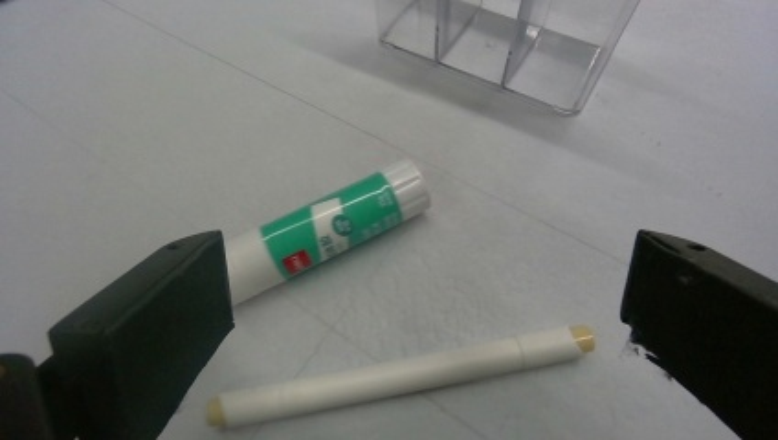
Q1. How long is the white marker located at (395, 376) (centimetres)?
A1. 14.8 centimetres

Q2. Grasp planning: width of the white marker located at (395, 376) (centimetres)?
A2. 1.2 centimetres

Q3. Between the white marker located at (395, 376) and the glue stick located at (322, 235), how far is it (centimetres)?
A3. 6.2 centimetres

